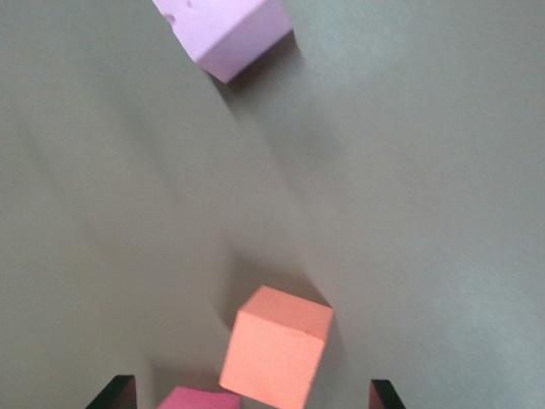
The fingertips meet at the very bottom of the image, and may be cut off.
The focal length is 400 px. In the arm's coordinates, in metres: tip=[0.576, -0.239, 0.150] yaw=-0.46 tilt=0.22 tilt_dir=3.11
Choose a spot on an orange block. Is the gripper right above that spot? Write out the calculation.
Orange block: pixel (277, 348)
Spot straight below the gripper: (297, 308)
Gap right in the picture ≈ -0.010 m
Gap up in the picture ≈ -0.020 m
Picture right, in the arm's axes = (cos(yaw), sin(yaw)) = (cos(-0.46), sin(-0.46)) = (0.896, -0.444)
Picture up, in the arm's axes = (-sin(yaw), cos(yaw)) = (0.444, 0.896)
Move = gap right × picture right + gap up × picture up = -0.010 × (0.896, -0.444) + (-0.020) × (0.444, 0.896) = (-0.018, -0.013) m
Goal = tip + move = (0.576, -0.239) + (-0.018, -0.013) = (0.558, -0.252) m
Distance to move = √((-0.018)² + (-0.013)²) = 0.022 m
Lined up (within 0.02 m)? 0.022 ≥ 0.02, so no
